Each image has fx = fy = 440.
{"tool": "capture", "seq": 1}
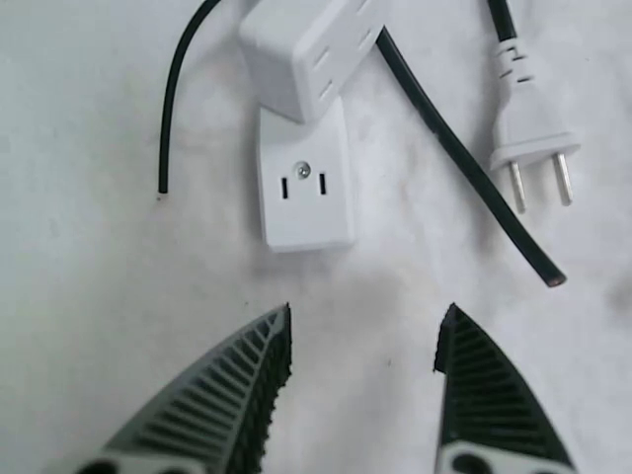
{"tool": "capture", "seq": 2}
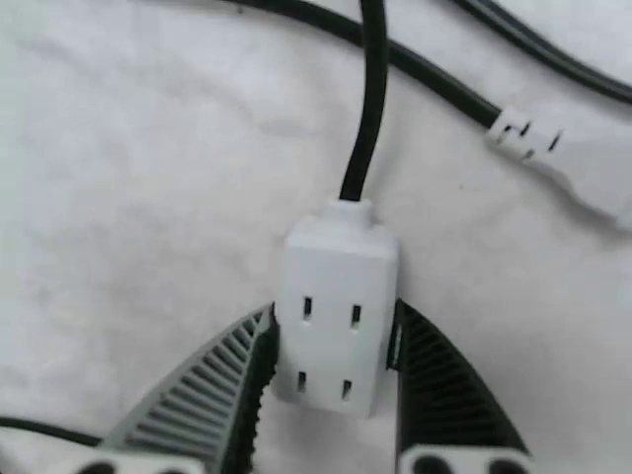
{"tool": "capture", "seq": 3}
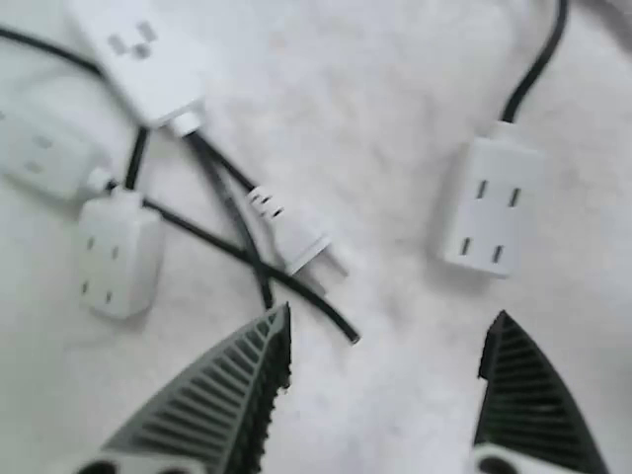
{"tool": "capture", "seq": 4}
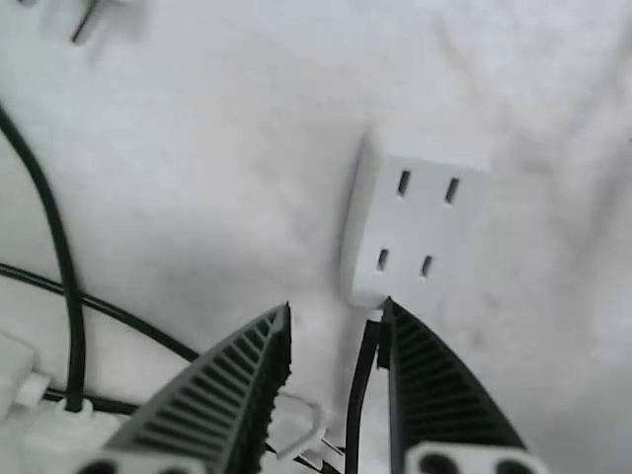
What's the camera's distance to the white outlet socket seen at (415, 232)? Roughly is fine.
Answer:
Approx. 5 inches.
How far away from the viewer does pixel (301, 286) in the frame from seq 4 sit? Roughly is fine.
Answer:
Approx. 6 inches.
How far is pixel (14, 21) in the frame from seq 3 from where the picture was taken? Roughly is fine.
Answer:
Approx. 8 inches.
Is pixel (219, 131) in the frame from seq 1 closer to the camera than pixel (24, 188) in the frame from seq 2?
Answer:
Nope.
